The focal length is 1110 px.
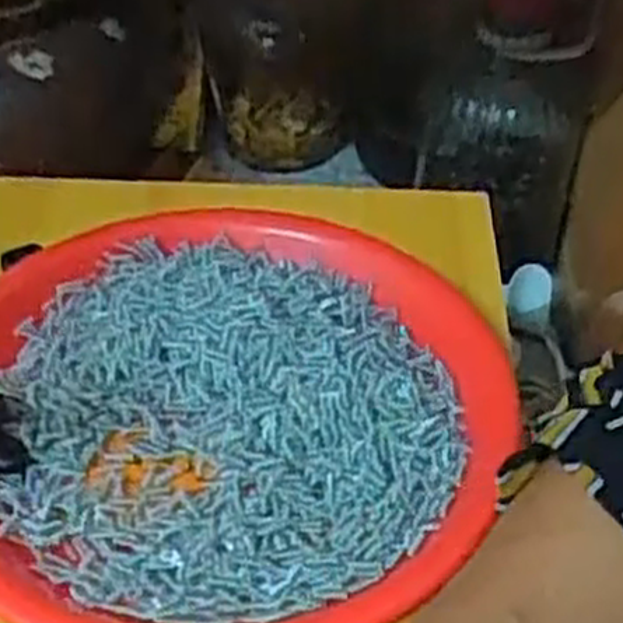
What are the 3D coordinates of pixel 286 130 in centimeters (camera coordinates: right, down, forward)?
(-3.0, -22.1, 139.7)

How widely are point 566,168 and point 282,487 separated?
81.8 cm

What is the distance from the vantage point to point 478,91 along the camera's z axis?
1.104 m

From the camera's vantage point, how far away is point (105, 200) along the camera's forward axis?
0.586 m

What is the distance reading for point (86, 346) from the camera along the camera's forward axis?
1.534 feet

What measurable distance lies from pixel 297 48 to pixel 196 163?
178 millimetres

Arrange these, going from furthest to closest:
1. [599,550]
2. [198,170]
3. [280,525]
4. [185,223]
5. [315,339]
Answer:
[198,170], [185,223], [315,339], [280,525], [599,550]

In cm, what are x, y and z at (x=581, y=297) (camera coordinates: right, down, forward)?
(29.2, -1.5, 119.6)

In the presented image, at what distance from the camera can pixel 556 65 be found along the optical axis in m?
1.063

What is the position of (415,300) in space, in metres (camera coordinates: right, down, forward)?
(0.046, -0.005, 0.494)

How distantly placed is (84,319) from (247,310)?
7.2cm

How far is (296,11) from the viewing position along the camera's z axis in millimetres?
1208

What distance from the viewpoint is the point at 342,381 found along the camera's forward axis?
1.441 feet

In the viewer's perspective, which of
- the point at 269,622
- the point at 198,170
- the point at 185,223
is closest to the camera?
the point at 269,622

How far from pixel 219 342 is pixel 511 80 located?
71.4 cm

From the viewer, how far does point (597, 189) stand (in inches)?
43.89

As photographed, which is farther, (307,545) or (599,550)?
(307,545)

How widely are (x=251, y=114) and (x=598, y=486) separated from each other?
1.086m

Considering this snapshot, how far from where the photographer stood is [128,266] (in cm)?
49.8

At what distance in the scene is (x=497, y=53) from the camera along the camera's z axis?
1072mm

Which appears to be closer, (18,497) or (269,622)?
(269,622)

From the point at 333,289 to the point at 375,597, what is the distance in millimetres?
155

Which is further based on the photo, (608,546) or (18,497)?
(18,497)
